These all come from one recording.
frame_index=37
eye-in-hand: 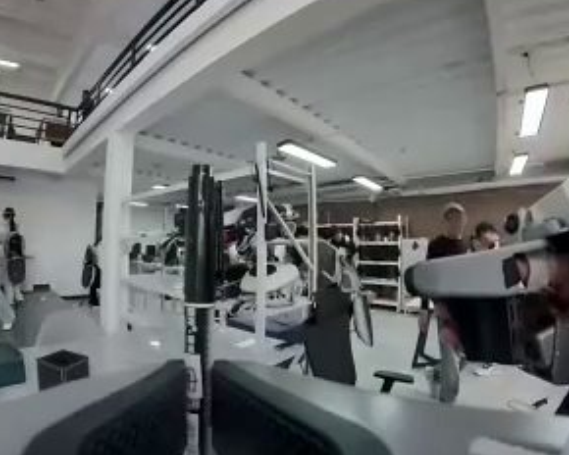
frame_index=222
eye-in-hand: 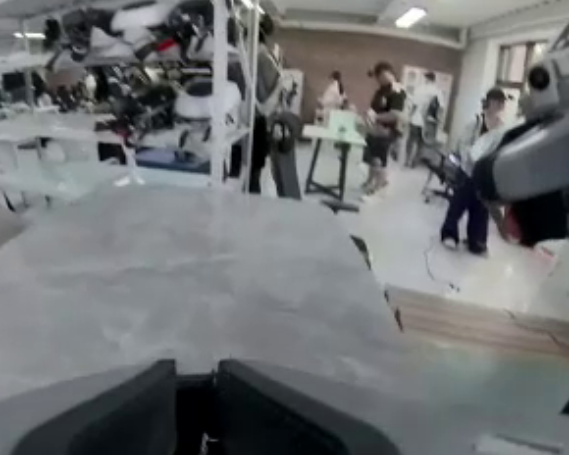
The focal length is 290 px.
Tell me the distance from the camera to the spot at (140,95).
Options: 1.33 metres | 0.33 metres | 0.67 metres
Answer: 1.33 metres
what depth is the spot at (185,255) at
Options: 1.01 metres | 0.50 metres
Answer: 0.50 metres
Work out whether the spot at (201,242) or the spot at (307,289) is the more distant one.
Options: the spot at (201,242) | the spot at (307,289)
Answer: the spot at (201,242)
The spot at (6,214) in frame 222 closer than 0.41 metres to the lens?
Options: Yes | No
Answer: No
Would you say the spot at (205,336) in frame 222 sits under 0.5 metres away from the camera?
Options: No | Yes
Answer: Yes
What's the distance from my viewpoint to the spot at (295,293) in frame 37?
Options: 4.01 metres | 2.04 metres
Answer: 2.04 metres
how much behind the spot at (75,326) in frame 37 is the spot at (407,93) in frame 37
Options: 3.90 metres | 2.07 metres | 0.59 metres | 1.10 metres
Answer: 2.07 metres
